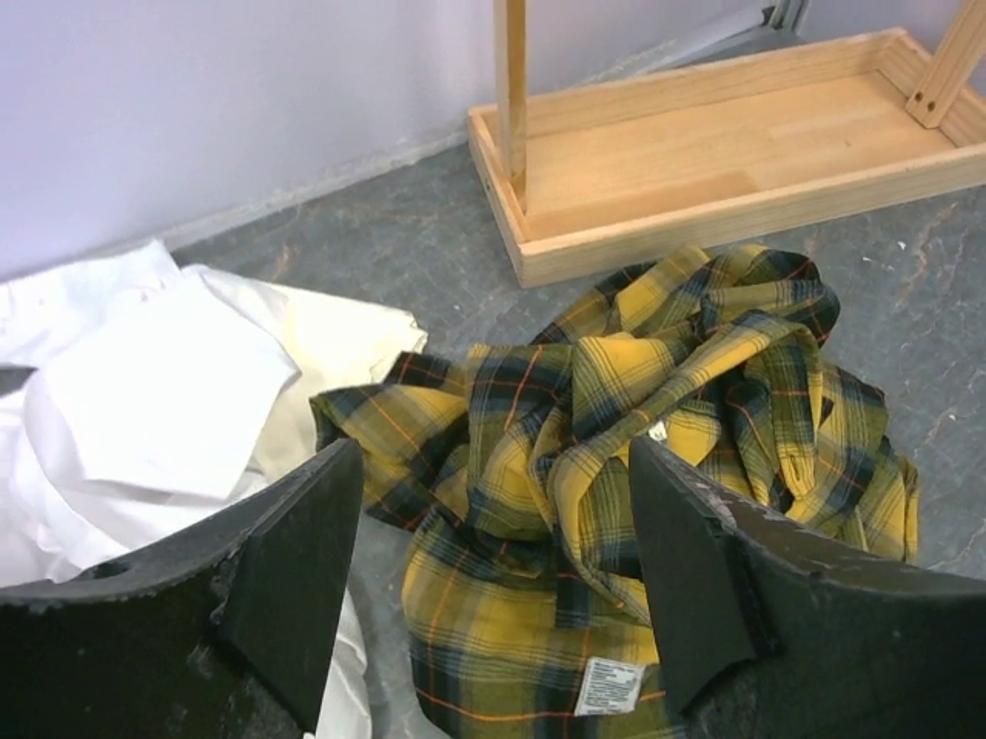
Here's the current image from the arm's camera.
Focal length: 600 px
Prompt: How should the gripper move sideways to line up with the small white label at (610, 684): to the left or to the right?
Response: Right

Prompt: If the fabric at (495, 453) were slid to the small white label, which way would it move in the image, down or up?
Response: Down

